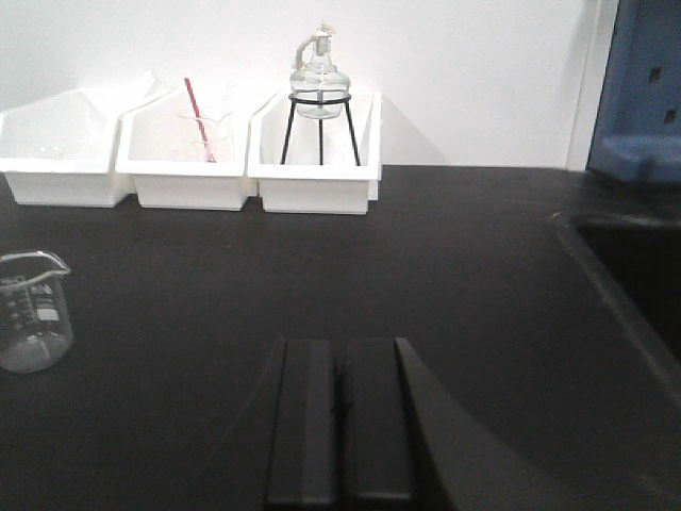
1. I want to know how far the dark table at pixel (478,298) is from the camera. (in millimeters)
479 millimeters
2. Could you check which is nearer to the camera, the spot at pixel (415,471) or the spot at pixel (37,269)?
the spot at pixel (415,471)
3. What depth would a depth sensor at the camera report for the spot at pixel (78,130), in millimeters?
792 millimeters
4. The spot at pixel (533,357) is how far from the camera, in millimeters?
401 millimeters
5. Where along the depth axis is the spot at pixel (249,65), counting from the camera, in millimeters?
793 millimeters
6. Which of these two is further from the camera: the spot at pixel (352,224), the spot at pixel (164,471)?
the spot at pixel (352,224)
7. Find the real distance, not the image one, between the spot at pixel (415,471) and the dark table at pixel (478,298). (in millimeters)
417 millimeters
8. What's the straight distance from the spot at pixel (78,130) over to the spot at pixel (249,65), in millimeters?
274 millimeters
